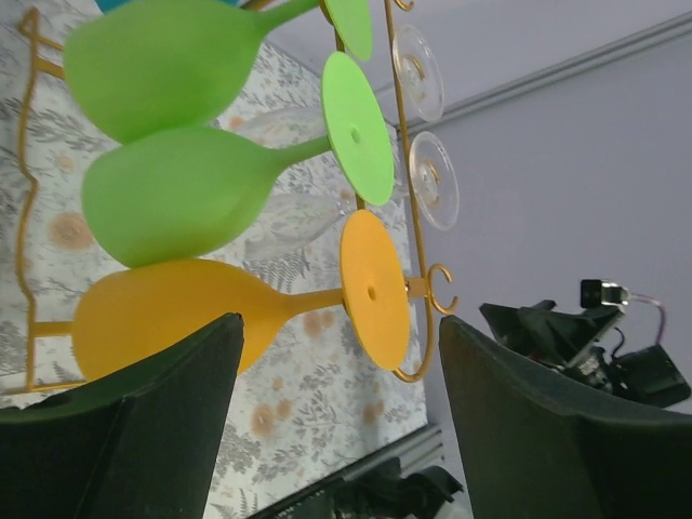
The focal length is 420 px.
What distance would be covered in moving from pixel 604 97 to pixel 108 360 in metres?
0.979

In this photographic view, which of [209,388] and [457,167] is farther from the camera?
[457,167]

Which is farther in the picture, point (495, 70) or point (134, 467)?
point (495, 70)

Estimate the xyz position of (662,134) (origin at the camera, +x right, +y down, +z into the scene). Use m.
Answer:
(0.591, -0.247, 0.785)

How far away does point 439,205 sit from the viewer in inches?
11.88

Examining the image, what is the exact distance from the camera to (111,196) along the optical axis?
23.4 cm

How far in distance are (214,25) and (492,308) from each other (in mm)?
476

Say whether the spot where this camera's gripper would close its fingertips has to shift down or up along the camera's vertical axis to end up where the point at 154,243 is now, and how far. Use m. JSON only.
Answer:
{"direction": "up", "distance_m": 0.031}

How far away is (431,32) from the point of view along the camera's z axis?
0.742m

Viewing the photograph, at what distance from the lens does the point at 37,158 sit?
1.301ft

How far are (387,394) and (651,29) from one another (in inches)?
33.72

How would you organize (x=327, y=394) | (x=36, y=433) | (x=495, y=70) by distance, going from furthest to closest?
(x=495, y=70)
(x=327, y=394)
(x=36, y=433)

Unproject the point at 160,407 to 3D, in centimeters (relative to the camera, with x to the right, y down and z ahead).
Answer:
(-3.7, 2.8, 8.2)

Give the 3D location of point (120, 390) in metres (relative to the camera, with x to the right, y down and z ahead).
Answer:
(-0.043, 0.023, 0.078)

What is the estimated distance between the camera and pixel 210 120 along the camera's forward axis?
0.877ft

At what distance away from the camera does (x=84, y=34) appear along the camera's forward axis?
24.3 cm

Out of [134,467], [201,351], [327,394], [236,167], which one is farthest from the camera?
[327,394]

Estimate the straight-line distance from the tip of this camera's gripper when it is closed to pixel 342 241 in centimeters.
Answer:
3.7

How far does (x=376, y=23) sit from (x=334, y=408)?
0.651 meters

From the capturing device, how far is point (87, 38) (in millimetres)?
241

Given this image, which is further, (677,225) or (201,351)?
(677,225)

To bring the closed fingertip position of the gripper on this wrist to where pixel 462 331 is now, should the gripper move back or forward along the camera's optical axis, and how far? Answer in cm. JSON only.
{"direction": "back", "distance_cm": 3.2}

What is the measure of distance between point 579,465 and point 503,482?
1.24 inches

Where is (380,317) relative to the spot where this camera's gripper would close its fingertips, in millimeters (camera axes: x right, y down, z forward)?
(18, 6, 49)

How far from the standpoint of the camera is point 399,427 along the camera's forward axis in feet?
2.780

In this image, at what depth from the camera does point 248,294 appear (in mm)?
219

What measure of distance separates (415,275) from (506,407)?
94.1cm
